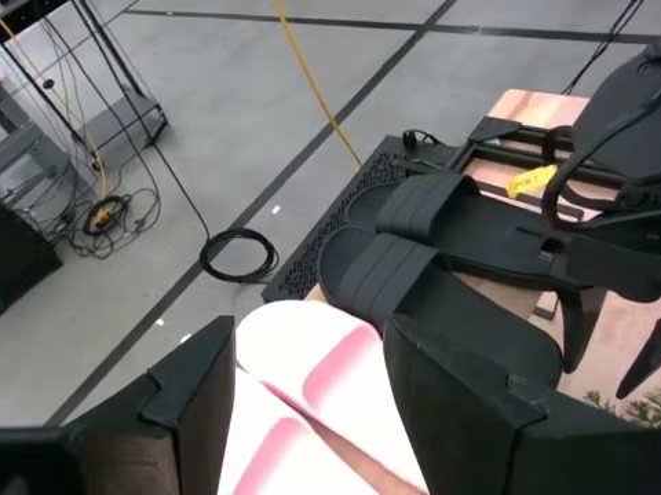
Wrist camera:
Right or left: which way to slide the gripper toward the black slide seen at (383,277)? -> right
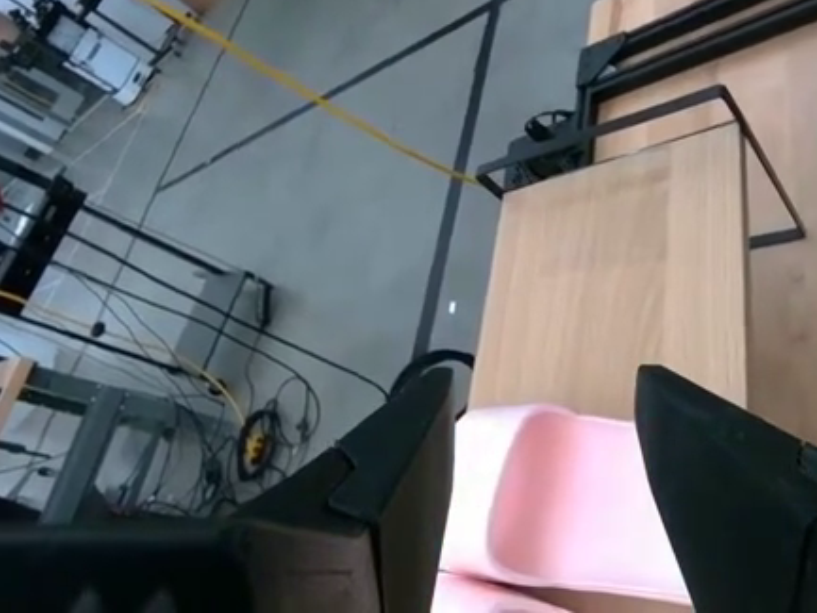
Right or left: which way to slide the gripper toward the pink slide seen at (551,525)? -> right
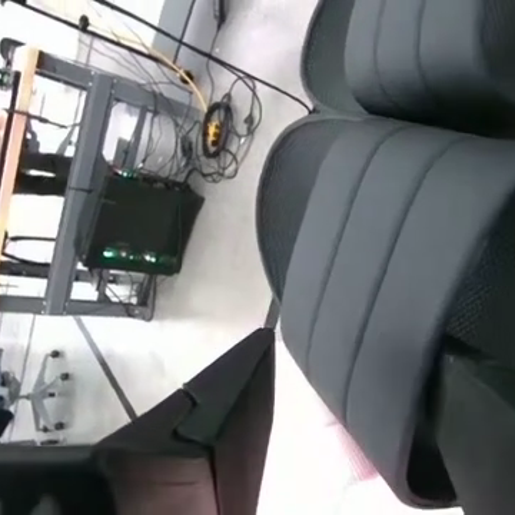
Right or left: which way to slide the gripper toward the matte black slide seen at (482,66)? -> right
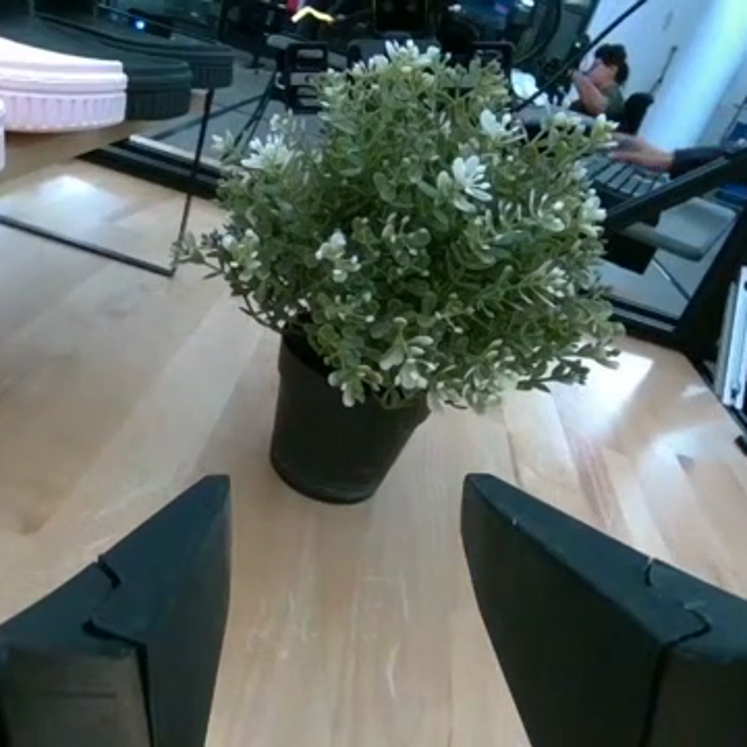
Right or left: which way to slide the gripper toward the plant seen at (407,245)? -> right
